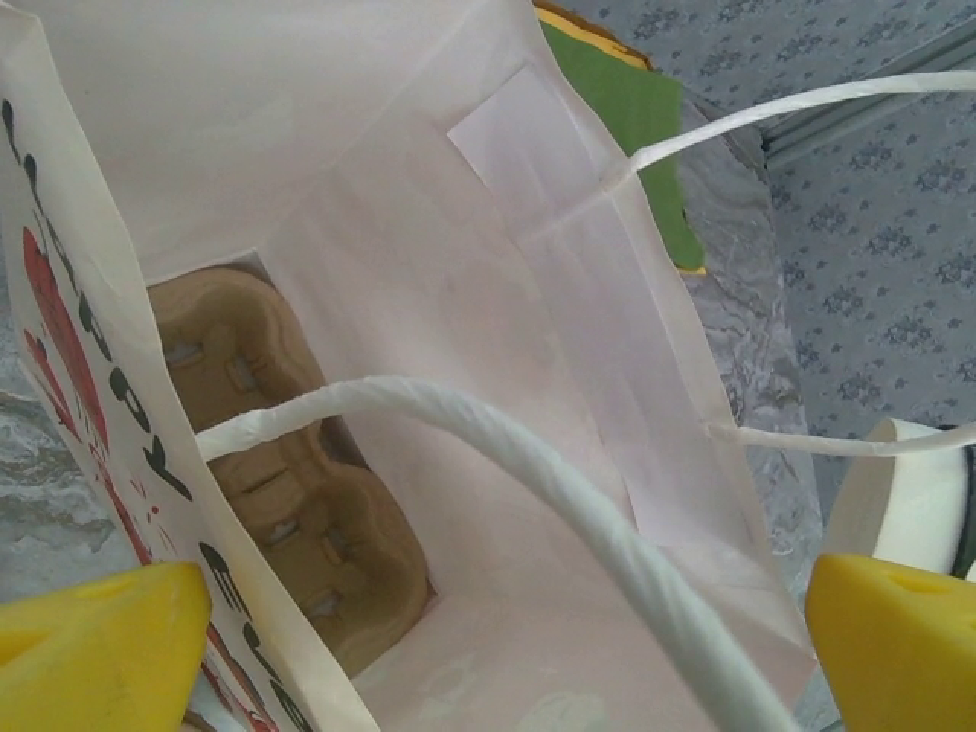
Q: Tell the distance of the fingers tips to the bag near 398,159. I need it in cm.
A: Approximately 15.8 centimetres.
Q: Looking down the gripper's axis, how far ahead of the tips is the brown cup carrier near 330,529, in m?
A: Looks like 0.199 metres.
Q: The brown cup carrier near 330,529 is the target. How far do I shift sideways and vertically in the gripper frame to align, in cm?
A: Go 9.8 centimetres left and 16.0 centimetres down.
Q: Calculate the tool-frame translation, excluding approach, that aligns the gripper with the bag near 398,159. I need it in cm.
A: You'd move 3.6 centimetres left and 4.8 centimetres up.
